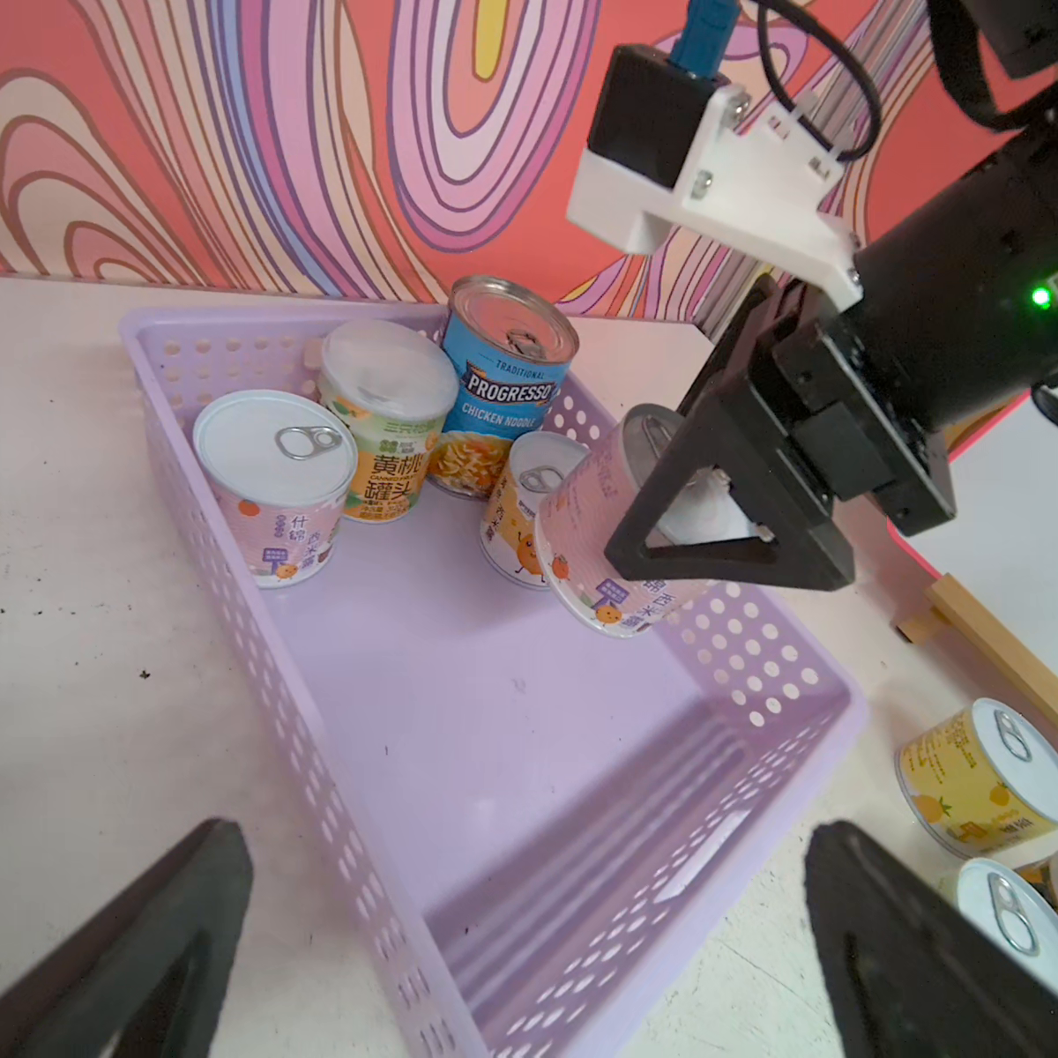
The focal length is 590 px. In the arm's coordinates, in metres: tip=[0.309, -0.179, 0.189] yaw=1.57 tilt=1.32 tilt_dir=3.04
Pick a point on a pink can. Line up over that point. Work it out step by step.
Pink can: at (278, 450)
Spot straight below the gripper: (340, 1049)
Error right in the picture: about -0.085 m
Error up in the picture: about 0.197 m
Picture right, in the arm's axes = (cos(yaw), sin(yaw)) = (cos(1.57), sin(1.57)) = (0.001, 1.000)
Picture up, in the arm's axes = (-sin(yaw), cos(yaw)) = (-1.000, 0.001)
Move = error right * picture right + error up * picture up = -0.085 * (0.001, 1.000) + 0.197 * (-1.000, 0.001) = (-0.197, -0.085) m
New position = tip + move = (0.309, -0.179) + (-0.197, -0.085) = (0.112, -0.264) m
Distance to move = sqrt((-0.197)^2 + (-0.085)^2) = 0.215 m
Lined up already (within 0.02 m)? 0.215 >= 0.02, so no
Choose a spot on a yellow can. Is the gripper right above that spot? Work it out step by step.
Yellow can: at (983, 777)
Spot straight below the gripper: (340, 1049)
Error right in the picture: about 0.343 m
Error up in the picture: about 0.126 m
Picture right, in the arm's axes = (cos(yaw), sin(yaw)) = (cos(1.57), sin(1.57)) = (0.001, 1.000)
Picture up, in the arm's axes = (-sin(yaw), cos(yaw)) = (-1.000, 0.001)
Move = error right * picture right + error up * picture up = 0.343 * (0.001, 1.000) + 0.126 * (-1.000, 0.001) = (-0.126, 0.343) m
New position = tip + move = (0.309, -0.179) + (-0.126, 0.343) = (0.183, 0.164) m
Distance to move = sqrt((-0.126)^2 + 0.343^2) = 0.365 m
Lined up (within 0.02 m)? 0.365 >= 0.02, so no
